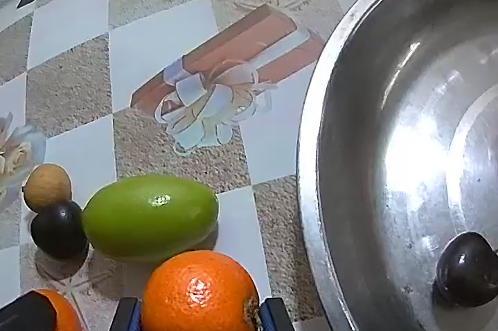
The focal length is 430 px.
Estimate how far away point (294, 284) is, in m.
0.167
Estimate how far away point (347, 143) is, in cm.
15.7
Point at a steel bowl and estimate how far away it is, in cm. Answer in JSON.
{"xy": [404, 158], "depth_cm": 16.3}
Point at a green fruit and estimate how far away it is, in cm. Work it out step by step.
Pixel: (143, 217)
Edge pixels: (82, 218), (216, 218)
Size in the image = 216 - 82 = 134 px
Real size ~ 5.6 cm
Distance = focal length * real size / size in the image = 430 * 5.6 / 134 = 18.0 cm
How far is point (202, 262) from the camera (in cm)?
11.5
